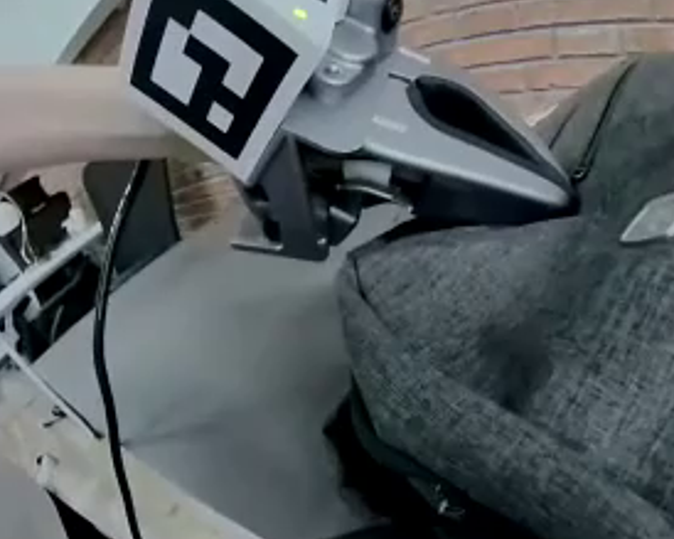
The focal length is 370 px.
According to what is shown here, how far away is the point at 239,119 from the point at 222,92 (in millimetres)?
10

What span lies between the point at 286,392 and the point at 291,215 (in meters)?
0.133

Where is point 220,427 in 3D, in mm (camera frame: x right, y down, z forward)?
(-82, 102, 239)

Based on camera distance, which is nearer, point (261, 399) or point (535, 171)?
point (535, 171)

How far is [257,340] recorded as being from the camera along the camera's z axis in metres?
0.310

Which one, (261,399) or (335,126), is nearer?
(335,126)

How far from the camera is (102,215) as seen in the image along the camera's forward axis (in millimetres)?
1448

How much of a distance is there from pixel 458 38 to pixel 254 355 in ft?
2.367

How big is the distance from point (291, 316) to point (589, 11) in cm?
71.5

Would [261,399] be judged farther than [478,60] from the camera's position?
No

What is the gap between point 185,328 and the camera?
0.383 metres

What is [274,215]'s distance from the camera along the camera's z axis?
164 mm

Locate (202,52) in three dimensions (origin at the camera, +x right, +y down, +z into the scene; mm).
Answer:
(-44, -69, 116)

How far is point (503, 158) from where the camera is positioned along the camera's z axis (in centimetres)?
14.9

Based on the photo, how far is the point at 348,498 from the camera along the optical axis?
0.161 m

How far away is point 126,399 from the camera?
12.44 inches

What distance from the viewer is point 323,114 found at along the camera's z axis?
0.132 m
